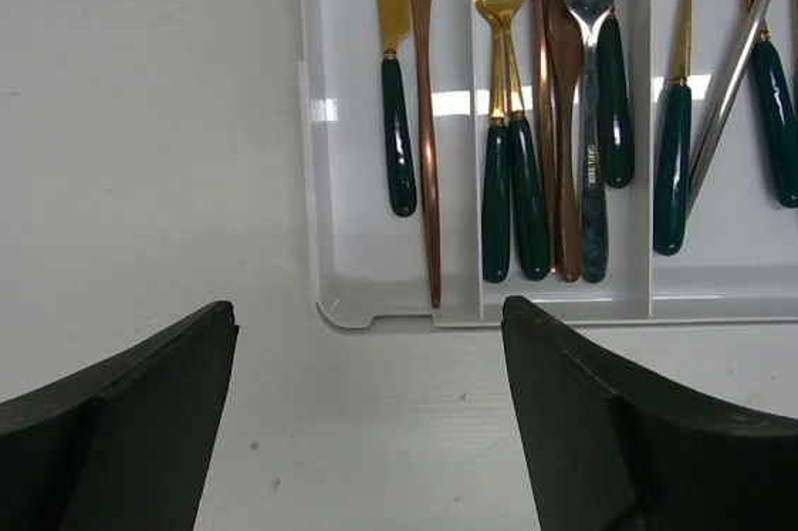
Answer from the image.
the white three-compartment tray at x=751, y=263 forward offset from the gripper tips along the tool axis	9 centimeters
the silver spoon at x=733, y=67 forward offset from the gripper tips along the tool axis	15 centimeters
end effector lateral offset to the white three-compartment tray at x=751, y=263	right: 19 centimeters
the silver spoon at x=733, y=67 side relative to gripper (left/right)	right
